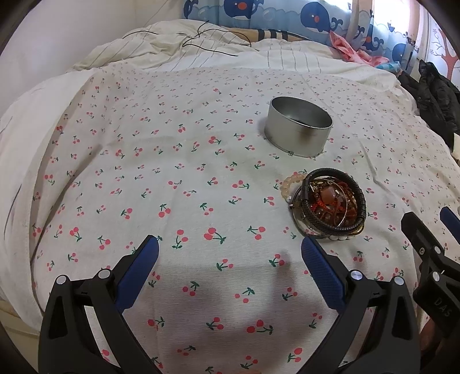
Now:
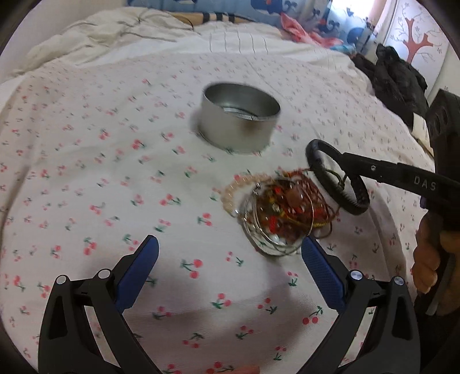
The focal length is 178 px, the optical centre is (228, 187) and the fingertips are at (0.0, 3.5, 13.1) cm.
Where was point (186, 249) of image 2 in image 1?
[252, 219]
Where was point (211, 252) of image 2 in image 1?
[270, 224]
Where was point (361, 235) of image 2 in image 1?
[394, 232]
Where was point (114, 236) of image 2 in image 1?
[190, 204]
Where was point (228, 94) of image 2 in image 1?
[290, 108]
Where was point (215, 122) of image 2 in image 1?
[280, 128]
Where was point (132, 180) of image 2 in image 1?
[208, 166]
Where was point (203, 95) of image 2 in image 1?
[268, 107]
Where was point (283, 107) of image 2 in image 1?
[334, 121]
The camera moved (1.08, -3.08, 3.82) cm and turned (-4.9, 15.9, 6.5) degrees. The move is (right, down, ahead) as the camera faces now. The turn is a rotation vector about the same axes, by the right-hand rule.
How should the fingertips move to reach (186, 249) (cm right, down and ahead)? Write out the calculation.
Match in image 1: (252, 219)
Lens distortion: small
Corrected for the turn = (252, 219) rotated by (4.9, -15.9, -6.5) degrees = (205, 203)
Parallax in y = 203 - 249 = -46 px
Pixels from centre = 203 - 187 = 16 px
Depth = (focal length * move down - pixels from centre * move ahead) / parallax = (178 * (-3.08) - 16 * 3.82) / (-46) = (-548.24 - 61.12) / (-46) = -609.36 / (-46) = 13.2 cm
Right of the camera: about -3.3 cm
Down from the camera: about 4.9 cm
Offset = (right, down, depth) - fingertips = (-3.3, 4.9, 13.2) - (0.0, 3.5, 13.1) = (-3.3, 1.4, 0.1) cm
Between the fingers? maybe
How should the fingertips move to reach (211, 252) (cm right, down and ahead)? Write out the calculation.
Match in image 1: (270, 224)
Lens distortion: small
Corrected for the turn = (270, 224) rotated by (4.9, -15.9, -6.5) degrees = (223, 205)
Parallax in y = 205 - 252 = -47 px
Pixels from centre = 205 - 187 = 18 px
Depth = (focal length * move down - pixels from centre * move ahead) / parallax = (178 * (-3.08) - 18 * 3.82) / (-47) = (-548.24 - 68.76) / (-47) = -617 / (-47) = 13.1 cm
Right of the camera: about -1.3 cm
Down from the camera: about 5.0 cm
Offset = (right, down, depth) - fingertips = (-1.3, 5.0, 13.1) - (0.0, 3.5, 13.1) = (-1.3, 1.5, 0.0) cm
Between the fingers? maybe
